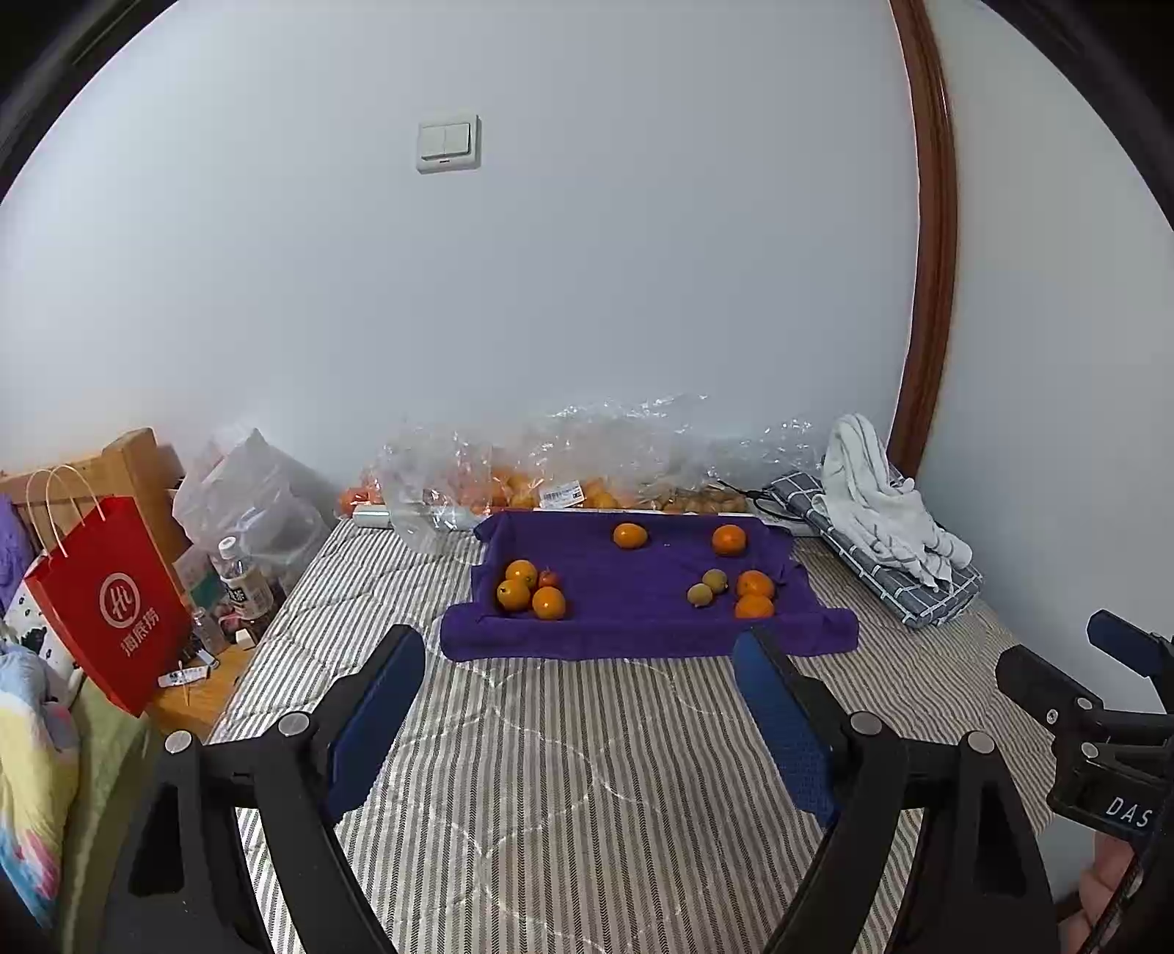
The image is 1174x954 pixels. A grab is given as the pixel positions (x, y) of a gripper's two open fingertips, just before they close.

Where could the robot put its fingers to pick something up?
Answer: [[668, 602], [727, 605]]

